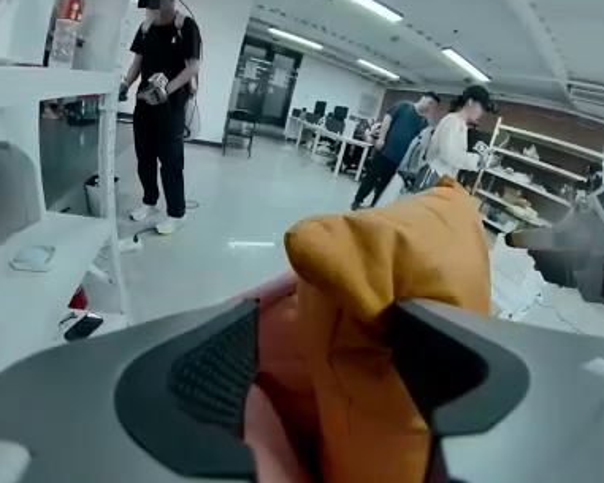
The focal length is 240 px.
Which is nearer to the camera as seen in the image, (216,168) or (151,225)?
(151,225)

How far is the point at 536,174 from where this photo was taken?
2869 mm

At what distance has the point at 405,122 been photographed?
2.077 m

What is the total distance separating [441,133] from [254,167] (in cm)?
277.4

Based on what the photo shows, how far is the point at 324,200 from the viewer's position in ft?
9.834

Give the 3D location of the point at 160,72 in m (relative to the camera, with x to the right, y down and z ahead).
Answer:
(-0.924, -1.002, 1.147)

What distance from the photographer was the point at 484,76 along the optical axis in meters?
2.650

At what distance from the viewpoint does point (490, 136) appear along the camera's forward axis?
3455mm

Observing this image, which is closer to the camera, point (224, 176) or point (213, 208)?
point (213, 208)

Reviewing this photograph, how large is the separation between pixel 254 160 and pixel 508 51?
4.446 meters

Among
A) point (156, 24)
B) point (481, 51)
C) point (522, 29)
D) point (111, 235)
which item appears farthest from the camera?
point (481, 51)

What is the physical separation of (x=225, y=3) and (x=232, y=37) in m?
0.589

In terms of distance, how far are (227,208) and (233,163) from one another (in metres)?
1.457

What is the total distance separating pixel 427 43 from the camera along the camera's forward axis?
2.828 metres

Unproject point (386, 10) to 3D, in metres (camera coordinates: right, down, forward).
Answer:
(0.924, -2.606, 1.798)

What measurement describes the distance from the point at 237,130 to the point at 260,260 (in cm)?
293.5

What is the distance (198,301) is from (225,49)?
3.982m

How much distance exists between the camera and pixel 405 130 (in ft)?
6.914

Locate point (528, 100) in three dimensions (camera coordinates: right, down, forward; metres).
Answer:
(4.286, -2.444, 2.784)

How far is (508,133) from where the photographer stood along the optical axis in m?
3.199

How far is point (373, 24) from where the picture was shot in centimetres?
284.8

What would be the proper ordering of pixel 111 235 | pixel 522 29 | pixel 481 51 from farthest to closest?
pixel 481 51 > pixel 522 29 > pixel 111 235

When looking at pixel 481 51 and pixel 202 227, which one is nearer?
pixel 202 227
